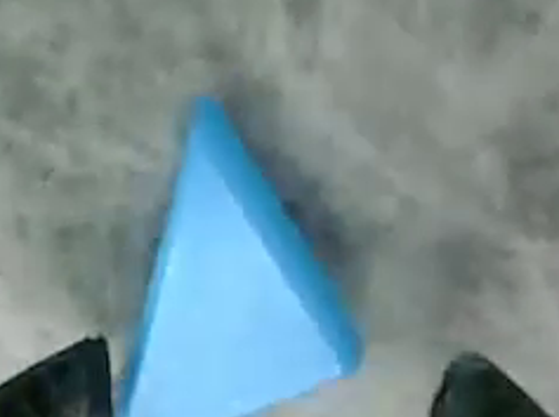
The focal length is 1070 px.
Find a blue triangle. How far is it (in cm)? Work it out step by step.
Location: (227, 293)
Edges: (151, 276), (356, 330)
Size in the image = √((356 − 151)² + (330 − 276)²) = 212 px
Real size ≈ 2.4 cm
Distance from the camera = focal length × real size ÷ size in the image = 1070 × 2.4 ÷ 212 = 12.1 cm
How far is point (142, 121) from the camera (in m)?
0.111
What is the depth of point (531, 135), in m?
0.111
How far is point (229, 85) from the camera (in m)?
0.109
